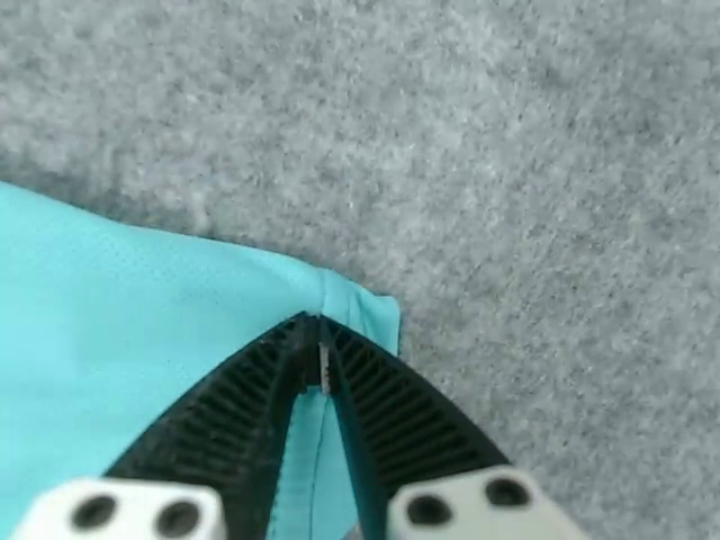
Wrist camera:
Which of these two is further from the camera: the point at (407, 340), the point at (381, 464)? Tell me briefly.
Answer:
Probably the point at (407, 340).
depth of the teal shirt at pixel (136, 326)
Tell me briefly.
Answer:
0.117 m from the camera.
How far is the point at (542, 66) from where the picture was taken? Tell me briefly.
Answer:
Maybe 0.129 m.
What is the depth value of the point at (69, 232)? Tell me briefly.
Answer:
The depth is 0.111 m.
